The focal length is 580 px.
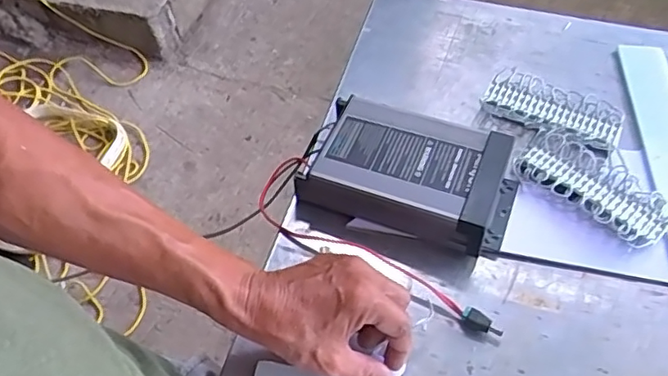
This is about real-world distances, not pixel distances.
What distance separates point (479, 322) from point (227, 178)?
1117mm

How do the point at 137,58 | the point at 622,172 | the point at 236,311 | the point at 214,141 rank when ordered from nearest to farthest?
1. the point at 236,311
2. the point at 622,172
3. the point at 214,141
4. the point at 137,58

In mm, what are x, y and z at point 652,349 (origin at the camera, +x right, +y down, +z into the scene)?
(259, 131, 474)

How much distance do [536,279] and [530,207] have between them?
7.5 centimetres

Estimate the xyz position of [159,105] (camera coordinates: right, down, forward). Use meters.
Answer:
(-0.493, -0.232, 1.645)

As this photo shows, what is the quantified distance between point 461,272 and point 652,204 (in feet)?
0.63

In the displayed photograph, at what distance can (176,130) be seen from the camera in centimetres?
161.3

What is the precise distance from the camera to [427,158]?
530mm

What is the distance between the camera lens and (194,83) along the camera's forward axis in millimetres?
1741

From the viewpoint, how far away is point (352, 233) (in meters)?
0.55

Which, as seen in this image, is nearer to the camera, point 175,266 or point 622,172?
point 175,266

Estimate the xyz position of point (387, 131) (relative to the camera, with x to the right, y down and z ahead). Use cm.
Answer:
(5.0, -5.4, 54.9)

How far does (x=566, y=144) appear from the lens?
0.58m

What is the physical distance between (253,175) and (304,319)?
3.648 feet

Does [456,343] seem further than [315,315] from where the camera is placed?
Yes

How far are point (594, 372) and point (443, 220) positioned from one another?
0.550 ft

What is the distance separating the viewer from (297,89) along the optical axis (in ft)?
5.58

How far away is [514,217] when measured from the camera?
540mm

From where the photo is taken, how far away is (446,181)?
20.13 inches

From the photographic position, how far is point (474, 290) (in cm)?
50.4

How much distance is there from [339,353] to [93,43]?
1.63 meters

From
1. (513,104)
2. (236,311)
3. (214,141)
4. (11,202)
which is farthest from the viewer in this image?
(214,141)

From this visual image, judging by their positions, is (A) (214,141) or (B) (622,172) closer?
(B) (622,172)
